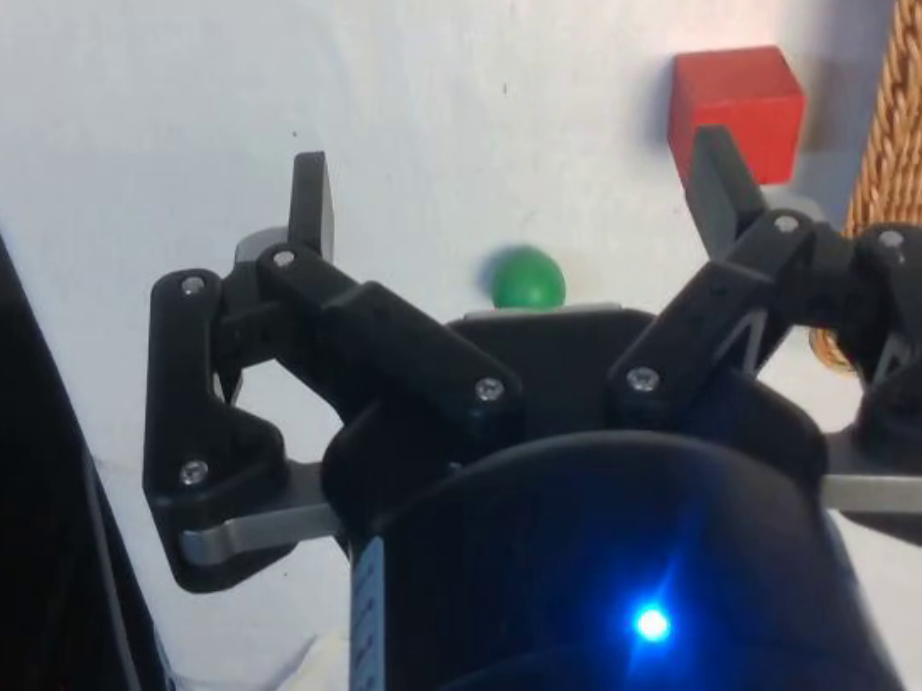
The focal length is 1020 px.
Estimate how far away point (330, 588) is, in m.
0.826
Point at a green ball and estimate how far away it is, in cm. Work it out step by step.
Position in the image: (527, 279)
Opposite edges: (492, 277), (563, 277)
Span in pixels = 563 - 492 = 71 px
Real span ≈ 3.9 cm
Depth = focal length · real span / span in pixels = 1020 · 3.9 / 71 = 56.0 cm
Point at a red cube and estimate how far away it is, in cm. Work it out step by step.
Position in the image: (733, 103)
Opposite edges: (669, 114), (802, 114)
Span in pixels = 802 - 669 = 133 px
Real span ≈ 6.5 cm
Depth = focal length · real span / span in pixels = 1020 · 6.5 / 133 = 49.8 cm
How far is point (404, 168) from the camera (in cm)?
55.9
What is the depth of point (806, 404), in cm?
67.2
